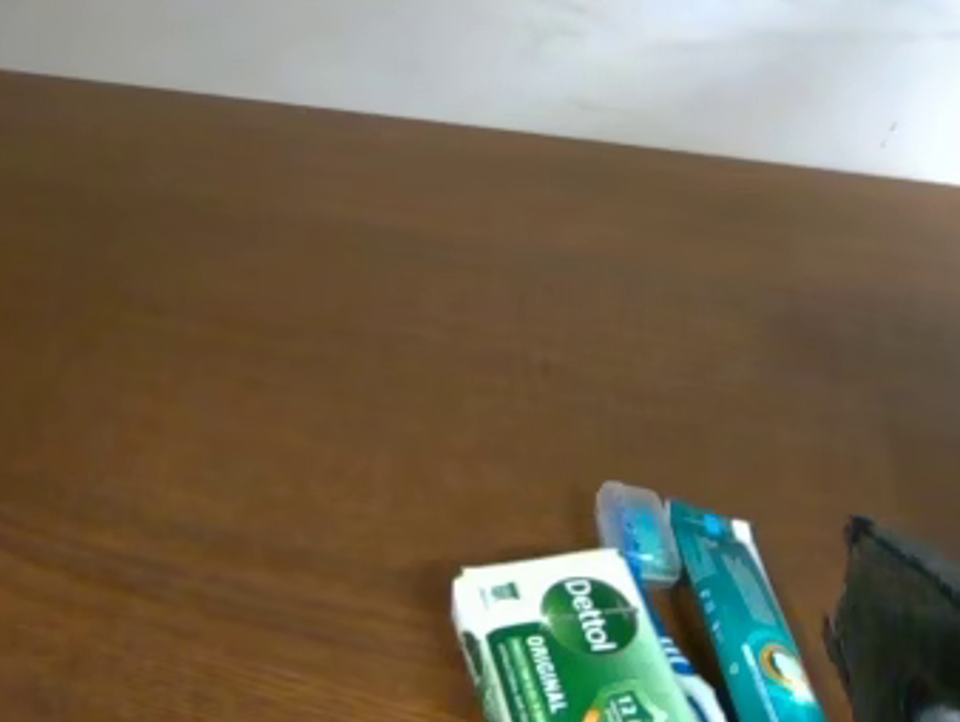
Right now, the teal toothpaste box @ <779, 712> is 205mm from the gripper tips.
